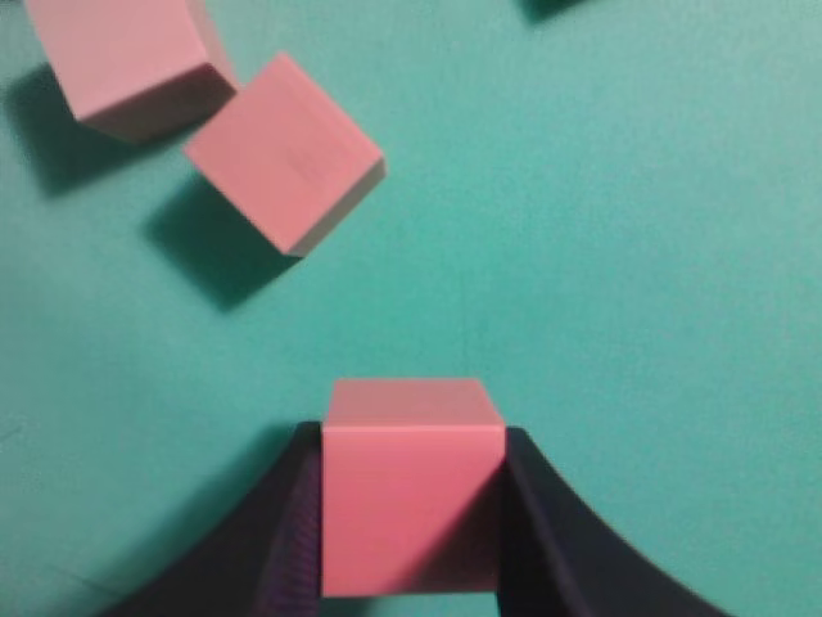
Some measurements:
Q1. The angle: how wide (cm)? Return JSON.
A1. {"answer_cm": 3.5}

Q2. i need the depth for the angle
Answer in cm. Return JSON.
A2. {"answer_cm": 13.4}

